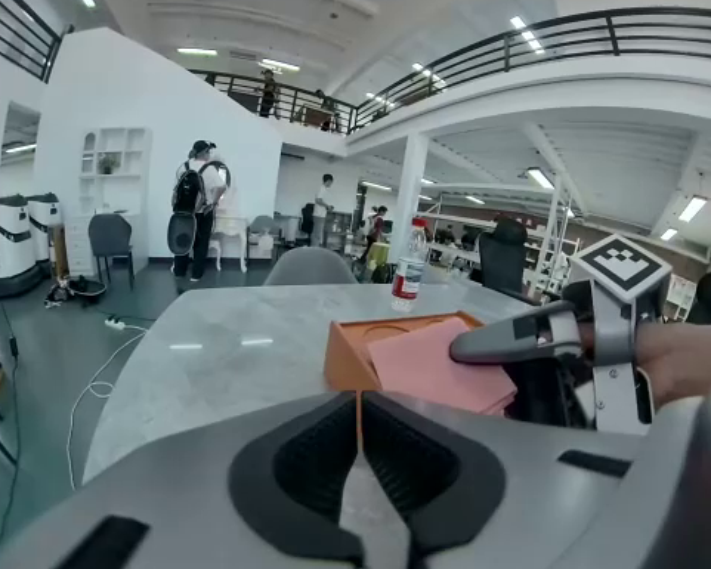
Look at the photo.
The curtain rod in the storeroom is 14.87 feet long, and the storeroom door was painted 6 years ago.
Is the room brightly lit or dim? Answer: Brightly lit
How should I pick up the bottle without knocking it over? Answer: Grip it gently around the middle and lift straight up.
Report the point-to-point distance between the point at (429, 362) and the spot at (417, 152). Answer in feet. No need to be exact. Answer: 11 feet
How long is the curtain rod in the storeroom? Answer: 14.87 feet
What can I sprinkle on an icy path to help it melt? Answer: Salt
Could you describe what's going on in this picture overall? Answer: A gripper is held over a pale, shiny table in a large, white-walled indoor space, with a second gripper reaching in from the right towards some pink sheets at an orange box. Several people stand or walk in the background, and a balcony with a dark railing runs above. Chairs, shelves and a bottle with a red cap can also be seen.
